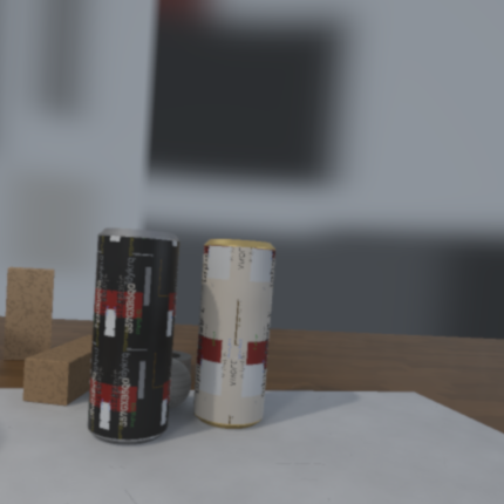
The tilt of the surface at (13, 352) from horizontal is 90 deg.
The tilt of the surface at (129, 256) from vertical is 0 deg.
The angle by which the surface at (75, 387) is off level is 90 deg.
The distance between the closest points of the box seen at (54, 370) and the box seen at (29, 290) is 2 inches.
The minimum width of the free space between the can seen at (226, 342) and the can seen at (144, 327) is 1 inch.
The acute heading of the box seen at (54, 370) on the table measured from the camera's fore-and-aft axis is 3 deg.
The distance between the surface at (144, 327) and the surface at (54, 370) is 4 inches.
